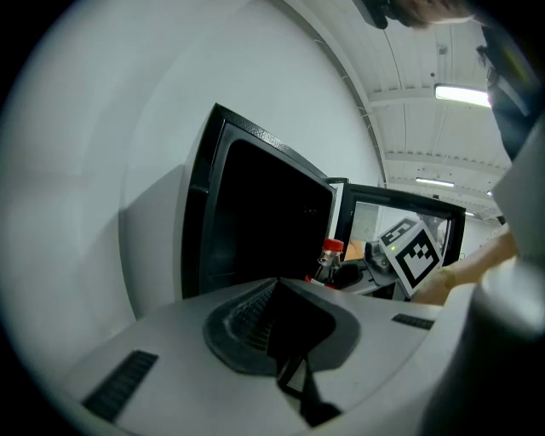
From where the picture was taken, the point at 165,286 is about 37.8 cm away.
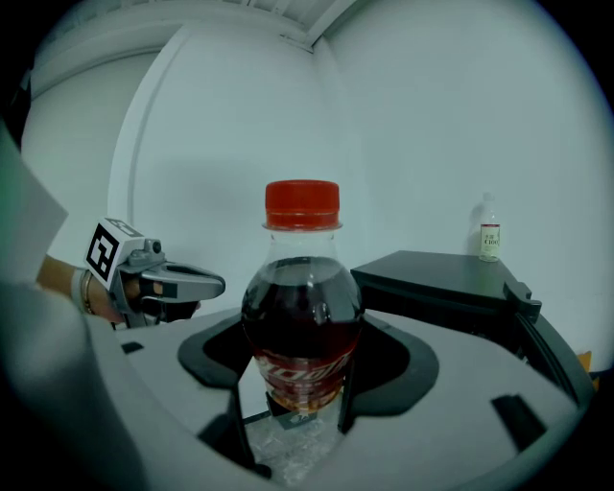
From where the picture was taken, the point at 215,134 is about 44.8 cm away.
